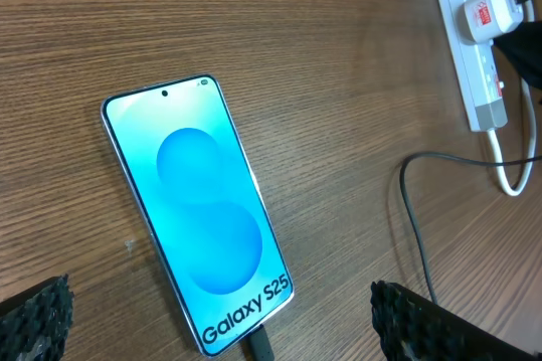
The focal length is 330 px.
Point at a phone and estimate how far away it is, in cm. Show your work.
Pixel: (169, 125)
Opposite edges: (153, 86), (255, 327)
Apparent span = sqrt((255 - 153)**2 + (327 - 86)**2) = 262 px
Actual span ~ 14.5 cm
Distance = focal length * actual span / apparent span = 330 * 14.5 / 262 = 18.3 cm
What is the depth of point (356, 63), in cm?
28.2
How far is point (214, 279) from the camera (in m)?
0.177
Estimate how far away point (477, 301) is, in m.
0.357
